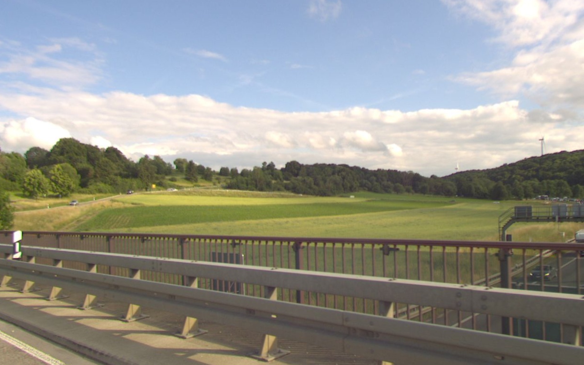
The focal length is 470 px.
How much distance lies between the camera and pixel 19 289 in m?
9.06

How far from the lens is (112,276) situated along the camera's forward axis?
8.56m

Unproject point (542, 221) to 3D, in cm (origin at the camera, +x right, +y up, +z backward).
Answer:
(2572, -389, -4719)

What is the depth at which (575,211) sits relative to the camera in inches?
1811

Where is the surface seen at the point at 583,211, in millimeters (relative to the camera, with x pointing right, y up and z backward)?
(28937, -2797, -45590)

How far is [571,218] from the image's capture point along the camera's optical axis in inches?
1787

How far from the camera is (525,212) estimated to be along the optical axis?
49.0 meters

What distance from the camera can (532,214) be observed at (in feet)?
160

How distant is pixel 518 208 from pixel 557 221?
13.8 feet

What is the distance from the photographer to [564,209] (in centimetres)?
4672

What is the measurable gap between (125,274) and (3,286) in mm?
3492

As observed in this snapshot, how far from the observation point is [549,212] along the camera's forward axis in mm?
47306

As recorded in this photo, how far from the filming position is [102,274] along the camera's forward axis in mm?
8986

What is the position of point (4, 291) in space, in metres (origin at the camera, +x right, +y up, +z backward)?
(-5.34, -2.00, -9.03)
